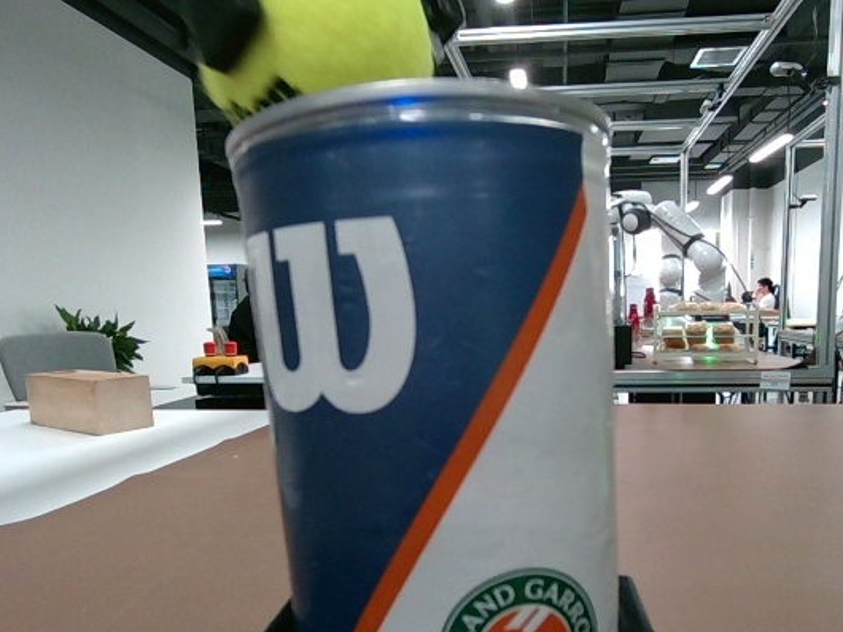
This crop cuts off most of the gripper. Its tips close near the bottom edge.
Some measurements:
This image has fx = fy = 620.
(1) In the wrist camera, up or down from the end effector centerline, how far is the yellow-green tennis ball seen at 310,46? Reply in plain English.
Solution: 12.7cm up relative to the gripper axis.
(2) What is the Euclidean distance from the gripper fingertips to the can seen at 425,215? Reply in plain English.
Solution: Looks like 11.9cm.
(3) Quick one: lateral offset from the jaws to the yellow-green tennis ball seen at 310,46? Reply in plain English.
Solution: Estimate: 2.5cm to the left.
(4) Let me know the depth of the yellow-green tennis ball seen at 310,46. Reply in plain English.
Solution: Roughly 10.8cm.
